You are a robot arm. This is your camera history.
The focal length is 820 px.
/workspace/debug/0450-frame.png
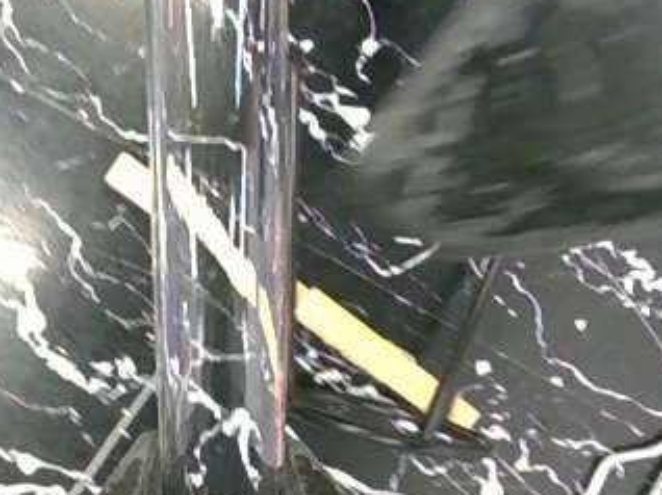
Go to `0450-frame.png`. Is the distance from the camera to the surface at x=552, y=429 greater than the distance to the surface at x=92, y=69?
Yep.
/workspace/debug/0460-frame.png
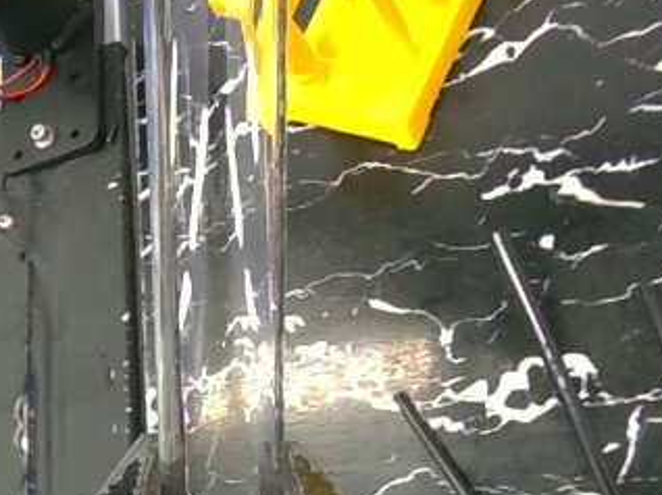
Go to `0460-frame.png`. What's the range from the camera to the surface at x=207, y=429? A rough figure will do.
Approximately 11 centimetres.
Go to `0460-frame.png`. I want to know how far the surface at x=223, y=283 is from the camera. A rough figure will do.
Roughly 11 centimetres.
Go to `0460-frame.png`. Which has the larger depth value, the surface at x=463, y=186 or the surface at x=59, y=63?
The surface at x=59, y=63 is further away.
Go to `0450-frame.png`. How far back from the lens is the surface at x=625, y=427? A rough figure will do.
About 38 centimetres from the camera.
